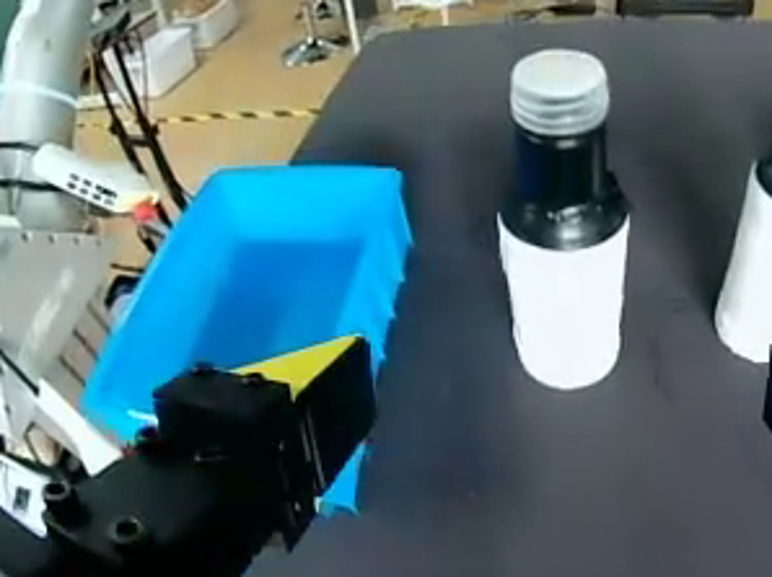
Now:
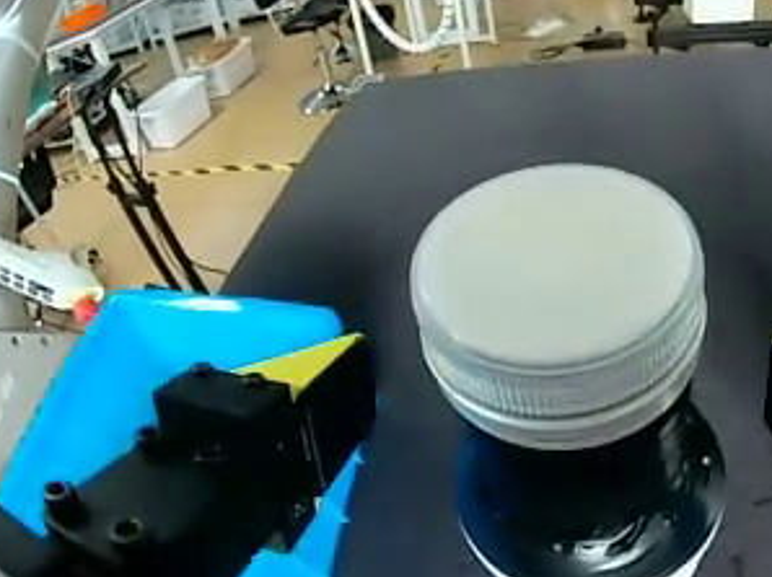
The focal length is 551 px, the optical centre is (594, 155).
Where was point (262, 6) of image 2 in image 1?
out of view
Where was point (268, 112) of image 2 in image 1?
[250, 63]
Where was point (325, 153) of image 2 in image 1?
[352, 86]
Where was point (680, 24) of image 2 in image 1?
out of view
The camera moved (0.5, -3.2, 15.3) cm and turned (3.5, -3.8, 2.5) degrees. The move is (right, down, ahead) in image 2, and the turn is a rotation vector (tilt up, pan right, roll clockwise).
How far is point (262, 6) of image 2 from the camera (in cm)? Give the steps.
Same point in image 1: out of view, so can't triangulate
Depth by eye ≈ 210.6 cm
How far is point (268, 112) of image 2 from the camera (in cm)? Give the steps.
Same point in image 1: (250, 63)
Lens distortion: too large to triangulate
Depth by eye ≈ 235.1 cm
